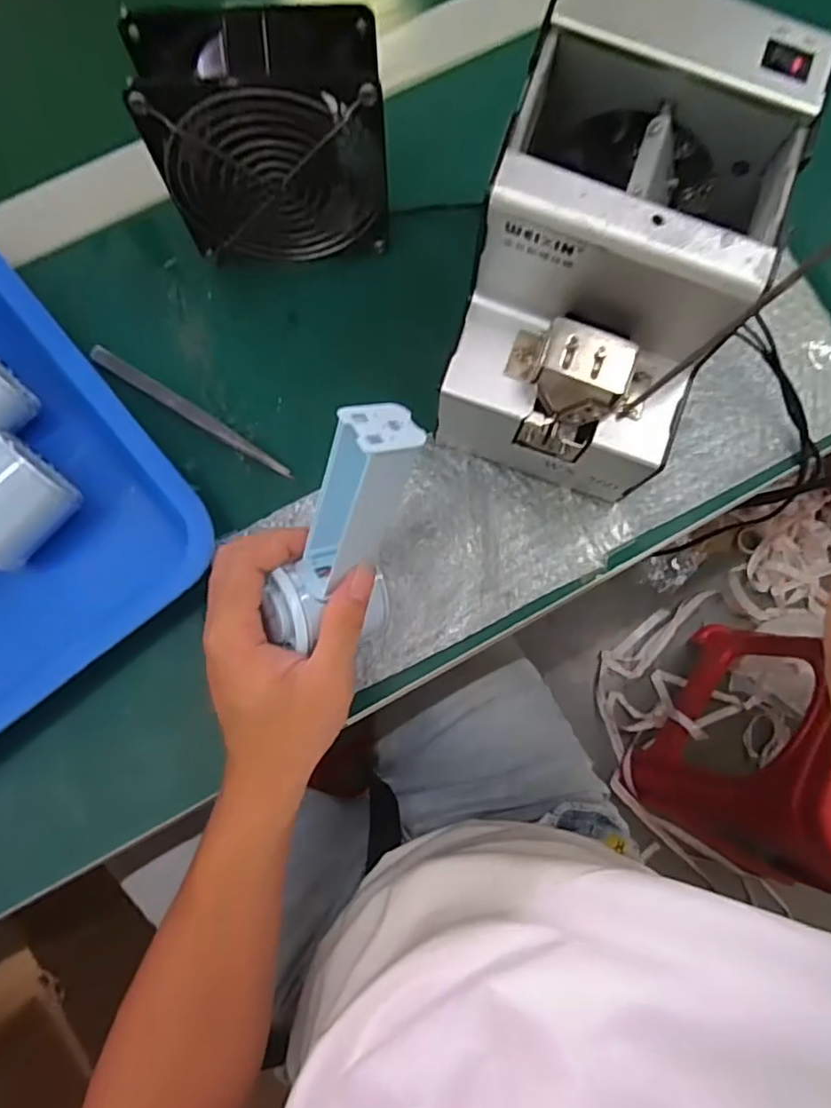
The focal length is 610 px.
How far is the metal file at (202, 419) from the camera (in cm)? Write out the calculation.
Opposite edges: (90, 350), (293, 476)
Actual size ≈ 14.7 cm
Size in the image = √((293 - 90)² + (476 - 350)²) = 239 px
Depth = focal length · actual size / size in the image = 610 · 14.7 / 239 = 37.5 cm
